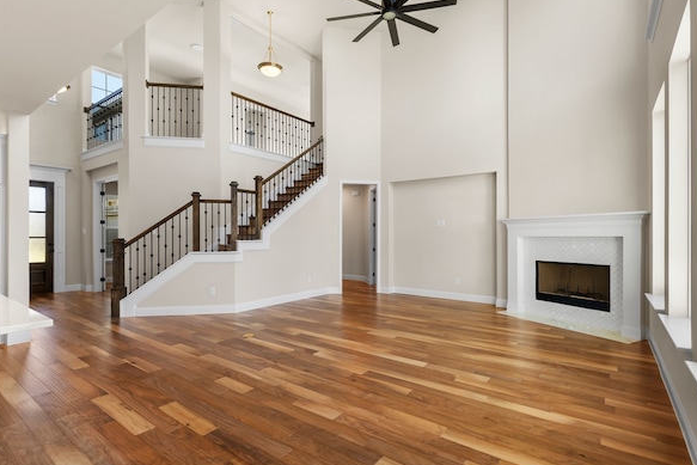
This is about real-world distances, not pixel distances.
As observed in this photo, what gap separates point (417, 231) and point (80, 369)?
5247 mm

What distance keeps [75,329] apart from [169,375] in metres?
2.49

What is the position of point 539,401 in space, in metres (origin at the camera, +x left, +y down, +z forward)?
(-1.31, 1.15, 2.42)

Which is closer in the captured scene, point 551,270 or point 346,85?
point 551,270

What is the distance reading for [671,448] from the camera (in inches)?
73.2

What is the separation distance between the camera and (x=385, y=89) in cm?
710

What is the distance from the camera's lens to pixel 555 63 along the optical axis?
16.2 ft

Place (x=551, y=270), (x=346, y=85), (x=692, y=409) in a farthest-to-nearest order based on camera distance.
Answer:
(x=346, y=85), (x=551, y=270), (x=692, y=409)

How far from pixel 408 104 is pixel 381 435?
6.00m

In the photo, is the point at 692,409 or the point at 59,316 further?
the point at 59,316

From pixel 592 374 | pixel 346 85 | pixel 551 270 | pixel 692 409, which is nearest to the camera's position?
pixel 692 409

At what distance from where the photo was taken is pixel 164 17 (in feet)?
23.3

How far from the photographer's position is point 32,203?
24.3 ft

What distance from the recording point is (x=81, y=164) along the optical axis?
7.95 meters

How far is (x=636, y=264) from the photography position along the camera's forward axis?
395cm

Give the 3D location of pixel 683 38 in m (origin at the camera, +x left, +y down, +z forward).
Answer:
(-2.27, -1.31, 2.37)

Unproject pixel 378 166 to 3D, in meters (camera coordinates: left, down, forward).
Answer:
(-0.60, -1.31, 7.11)

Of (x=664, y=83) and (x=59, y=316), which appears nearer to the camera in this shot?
(x=664, y=83)

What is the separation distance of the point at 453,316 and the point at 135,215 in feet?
18.3

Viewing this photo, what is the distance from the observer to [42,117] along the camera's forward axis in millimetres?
7469

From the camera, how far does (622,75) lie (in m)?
4.37

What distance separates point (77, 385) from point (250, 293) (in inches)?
112

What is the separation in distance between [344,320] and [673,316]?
132 inches
